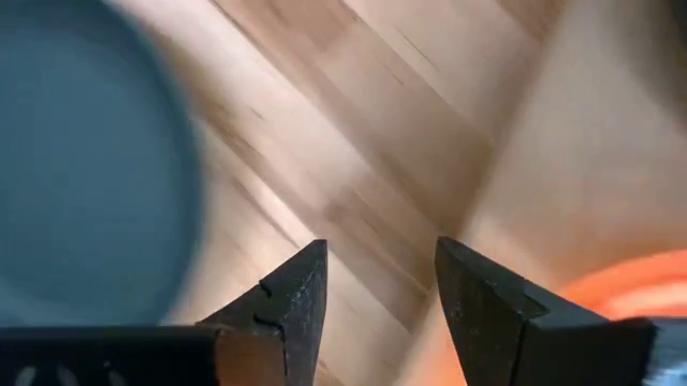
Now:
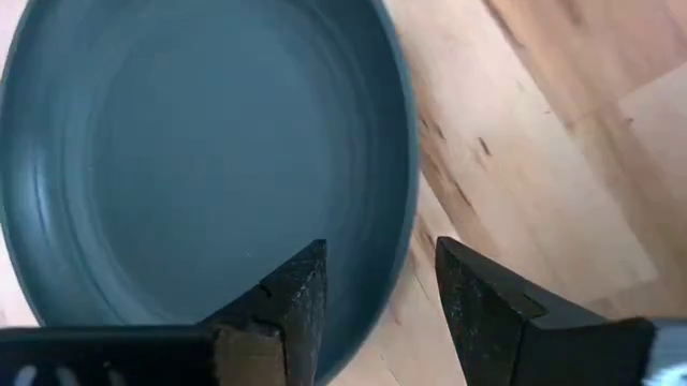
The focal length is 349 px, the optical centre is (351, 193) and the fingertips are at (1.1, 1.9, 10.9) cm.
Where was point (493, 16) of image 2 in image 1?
[228, 20]
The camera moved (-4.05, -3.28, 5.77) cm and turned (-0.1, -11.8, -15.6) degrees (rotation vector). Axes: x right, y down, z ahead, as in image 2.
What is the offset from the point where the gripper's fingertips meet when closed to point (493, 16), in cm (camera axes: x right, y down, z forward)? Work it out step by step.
Same point in image 1: (228, 20)
Lens distortion: small
Without the rotation = (228, 20) rotated by (0.1, 11.8, 15.6) degrees = (352, 9)
Shift in x = 352 - 493 = -141 px
Pixels from centre = 352 - 351 = 1 px
Depth = (focal length · move right - pixels from centre · move ahead) / shift = (349 · (-4.05) - 1 · 5.77) / (-141) = (-1413.45 - 5.77) / (-141) = -1419.22 / (-141) = 10.1 cm
Right of the camera = (x - centre x) · depth / focal length = (493 - 351) · 10.1 / 349 = 4.1 cm
Down from the camera = (y - centre y) · depth / focal length = (16 - 193) · 10.1 / 349 = -5.1 cm
Offset = (right, down, depth) - fingertips = (4.1, -5.1, 10.1) - (1.1, 1.9, 10.9) = (3.0, -7.0, -0.8) cm
If I closed now, would that point be between the fingertips? no
